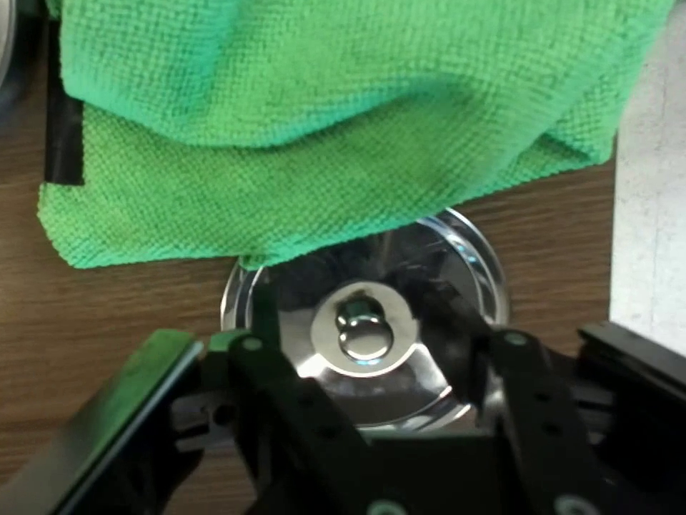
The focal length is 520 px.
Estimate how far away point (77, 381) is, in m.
0.206
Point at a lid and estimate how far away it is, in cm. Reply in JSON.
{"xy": [352, 333], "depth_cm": 12.9}
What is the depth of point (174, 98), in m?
0.143
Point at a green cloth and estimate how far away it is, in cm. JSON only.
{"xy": [299, 120], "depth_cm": 14.5}
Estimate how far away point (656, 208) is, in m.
0.897
